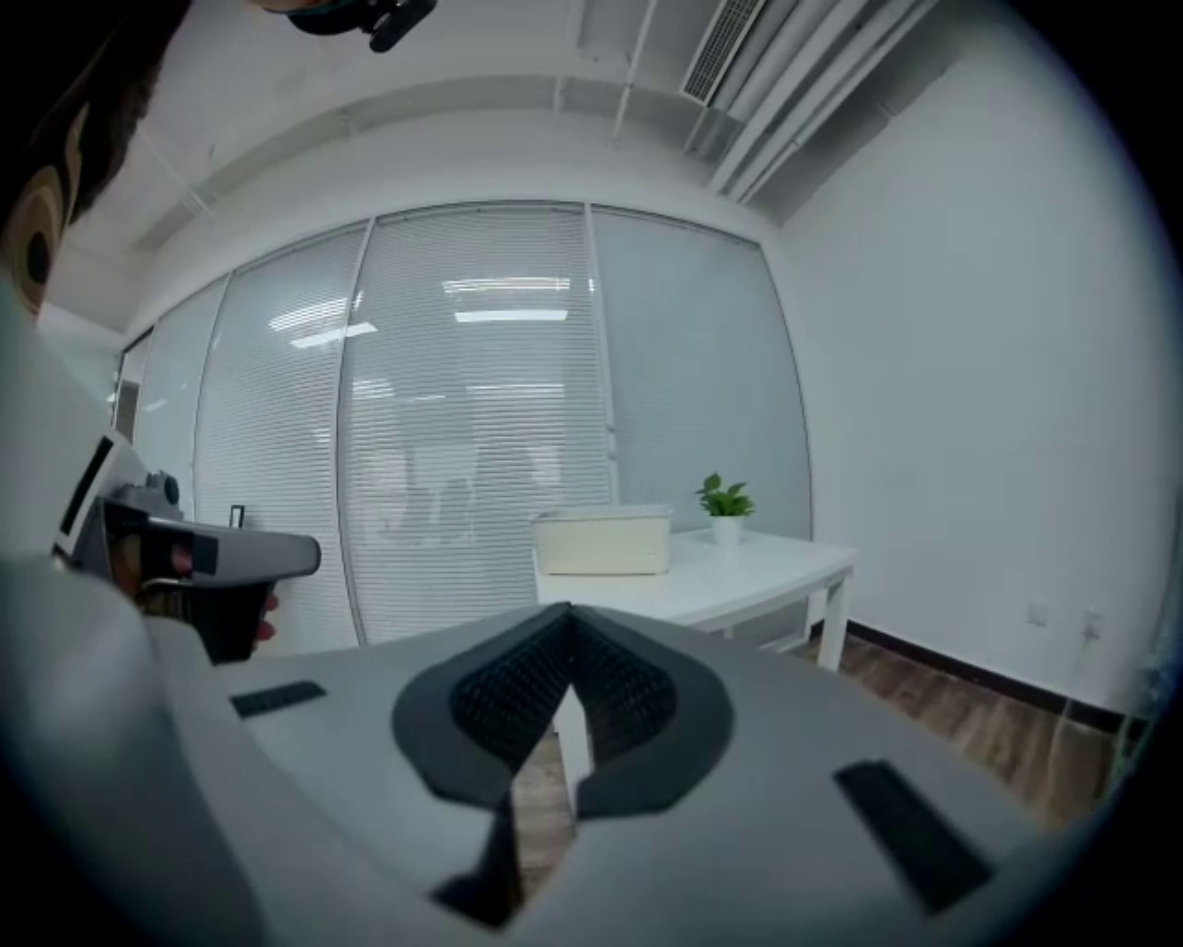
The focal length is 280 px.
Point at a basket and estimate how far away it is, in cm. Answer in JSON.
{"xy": [605, 542], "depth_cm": 63.4}
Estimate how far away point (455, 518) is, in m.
0.952
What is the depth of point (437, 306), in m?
0.969
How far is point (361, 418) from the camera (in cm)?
90.3
